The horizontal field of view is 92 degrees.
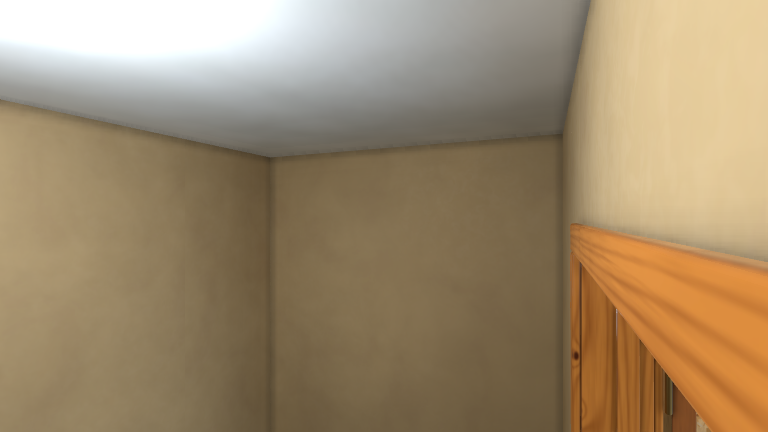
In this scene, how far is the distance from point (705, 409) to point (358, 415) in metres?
2.003

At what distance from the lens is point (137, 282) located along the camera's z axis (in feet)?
4.652

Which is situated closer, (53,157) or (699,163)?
(699,163)

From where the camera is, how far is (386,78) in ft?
2.960

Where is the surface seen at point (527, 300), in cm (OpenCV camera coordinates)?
(60.4, 35.6, 155.5)

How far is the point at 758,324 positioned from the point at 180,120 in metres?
1.492

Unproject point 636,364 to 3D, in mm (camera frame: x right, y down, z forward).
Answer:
(473, 278, 692)

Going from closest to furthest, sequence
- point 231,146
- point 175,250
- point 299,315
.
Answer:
1. point 175,250
2. point 231,146
3. point 299,315

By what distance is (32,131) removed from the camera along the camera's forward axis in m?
1.128

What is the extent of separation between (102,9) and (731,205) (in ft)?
2.688

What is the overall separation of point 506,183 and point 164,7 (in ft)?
4.404

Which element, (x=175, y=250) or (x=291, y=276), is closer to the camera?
(x=175, y=250)

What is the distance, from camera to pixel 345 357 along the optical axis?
1.904 metres

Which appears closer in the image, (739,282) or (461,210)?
(739,282)

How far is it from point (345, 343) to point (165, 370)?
2.623ft

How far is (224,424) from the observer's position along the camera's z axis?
1.802m

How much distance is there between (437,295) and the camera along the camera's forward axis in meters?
1.710

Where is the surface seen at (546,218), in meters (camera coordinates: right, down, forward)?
(0.671, 0.010, 1.526)

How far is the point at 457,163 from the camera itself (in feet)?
5.493

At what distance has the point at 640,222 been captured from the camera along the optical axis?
277 millimetres

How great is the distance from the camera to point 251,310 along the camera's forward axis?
196.8cm

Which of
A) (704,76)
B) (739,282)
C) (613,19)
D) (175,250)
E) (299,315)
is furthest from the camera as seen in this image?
(299,315)

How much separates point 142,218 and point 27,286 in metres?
0.403
